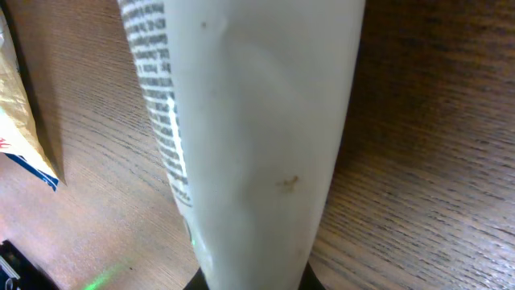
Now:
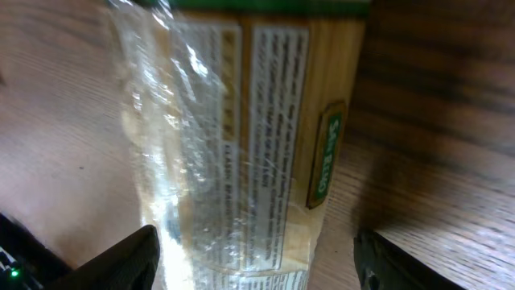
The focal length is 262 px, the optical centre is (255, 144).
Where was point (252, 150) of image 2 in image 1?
out of view
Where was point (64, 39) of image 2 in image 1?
[138, 183]
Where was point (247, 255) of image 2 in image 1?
out of view
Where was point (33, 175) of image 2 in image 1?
[72, 249]
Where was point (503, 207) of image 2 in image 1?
out of view
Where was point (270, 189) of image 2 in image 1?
out of view
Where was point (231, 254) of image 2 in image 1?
out of view
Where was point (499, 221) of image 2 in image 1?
out of view
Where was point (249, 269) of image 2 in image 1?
out of view
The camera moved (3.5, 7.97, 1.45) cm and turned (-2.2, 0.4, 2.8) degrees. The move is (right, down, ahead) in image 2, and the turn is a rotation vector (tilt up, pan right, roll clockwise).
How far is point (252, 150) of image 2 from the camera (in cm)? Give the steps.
In image 1: out of view, so can't triangulate
Depth by eye ≈ 6.4 cm
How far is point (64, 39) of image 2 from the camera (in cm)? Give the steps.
In image 1: (138, 183)
Lens distortion: small
With the camera's turn undone = (138, 183) rotated by (2.2, -0.4, -2.8) degrees = (138, 179)
Disparity in y = 179 - 39 = 140 px
Pixels from centre = 179 - 144 = 35 px
Depth = (focal length × move down - pixels from centre × move ahead) / disparity = (262 × 7.97 - 35 × 1.45) / 140 = (2088.14 - 50.75) / 140 = 2037.39 / 140 = 14.6 cm
